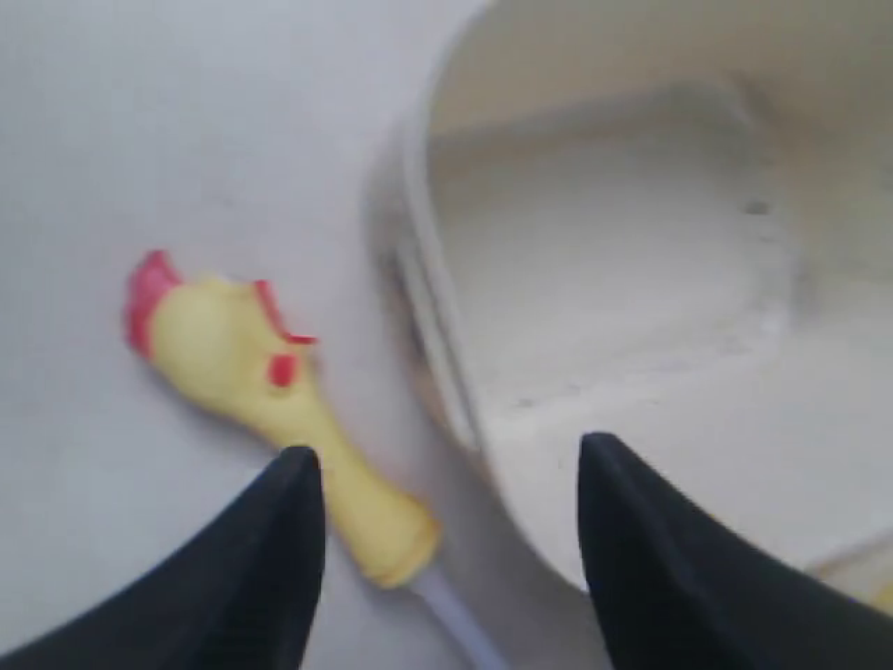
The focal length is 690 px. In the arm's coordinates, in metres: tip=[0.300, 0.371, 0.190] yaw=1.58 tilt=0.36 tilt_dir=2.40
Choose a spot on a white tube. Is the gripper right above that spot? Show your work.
White tube: at (447, 606)
Where the gripper would land: (326, 334)
Error right in the image: about 0.062 m
Error up in the image: about -0.142 m
Image right, in the arm's axes = (cos(yaw), sin(yaw)) = (cos(1.58), sin(1.58)) = (-0.009, 1.000)
Image up, in the arm's axes = (-sin(yaw), cos(yaw)) = (-1.000, -0.009)
Move = error right * image right + error up * image up = 0.062 * (-0.009, 1.000) + (-0.142) * (-1.000, -0.009) = (0.141, 0.063) m
New position = tip + move = (0.300, 0.371) + (0.141, 0.063) = (0.441, 0.434) m
Distance to move = sqrt(0.141^2 + 0.063^2) = 0.154 m
Lined up (within 0.02 m)? 0.154 >= 0.02, so no
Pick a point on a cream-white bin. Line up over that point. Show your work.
Cream-white bin: at (614, 267)
Where the gripper would land: (326, 334)
Error right in the image: about 0.152 m
Error up in the image: about 0.033 m
Image right, in the arm's axes = (cos(yaw), sin(yaw)) = (cos(1.58), sin(1.58)) = (-0.009, 1.000)
Image up, in the arm's axes = (-sin(yaw), cos(yaw)) = (-1.000, -0.009)
Move = error right * image right + error up * image up = 0.152 * (-0.009, 1.000) + 0.033 * (-1.000, -0.009) = (-0.034, 0.152) m
New position = tip + move = (0.300, 0.371) + (-0.034, 0.152) = (0.266, 0.523) m
Distance to move = sqrt((-0.034)^2 + 0.152^2) = 0.156 m
Lined up already (within 0.02 m)? 0.156 >= 0.02, so no
